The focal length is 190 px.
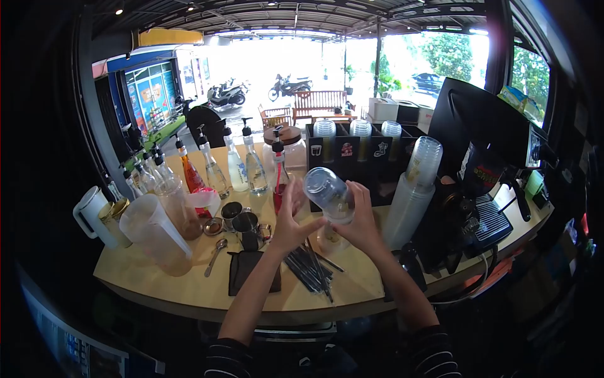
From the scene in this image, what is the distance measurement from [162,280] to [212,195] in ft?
1.080

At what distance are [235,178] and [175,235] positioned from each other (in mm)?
351

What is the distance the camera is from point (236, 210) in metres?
0.569

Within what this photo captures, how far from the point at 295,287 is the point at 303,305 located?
4.9cm

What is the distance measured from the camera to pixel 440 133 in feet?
1.649

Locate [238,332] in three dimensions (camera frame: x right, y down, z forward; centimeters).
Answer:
(-12.1, 24.5, 26.7)

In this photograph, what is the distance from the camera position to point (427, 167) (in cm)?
34.7

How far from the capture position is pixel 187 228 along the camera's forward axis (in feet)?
1.812

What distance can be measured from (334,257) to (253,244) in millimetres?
227

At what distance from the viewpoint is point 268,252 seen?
0.338 metres

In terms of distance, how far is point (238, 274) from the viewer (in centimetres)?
44.7

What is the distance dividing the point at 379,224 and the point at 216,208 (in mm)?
563

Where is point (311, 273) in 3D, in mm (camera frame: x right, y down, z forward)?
(14, 193, 451)

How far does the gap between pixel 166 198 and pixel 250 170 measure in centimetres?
29.5

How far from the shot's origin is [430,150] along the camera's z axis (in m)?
0.335

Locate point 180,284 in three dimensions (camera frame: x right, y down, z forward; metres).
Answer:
(-0.350, 0.249, 0.415)

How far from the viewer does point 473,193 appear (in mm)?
305

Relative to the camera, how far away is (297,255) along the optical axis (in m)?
0.490
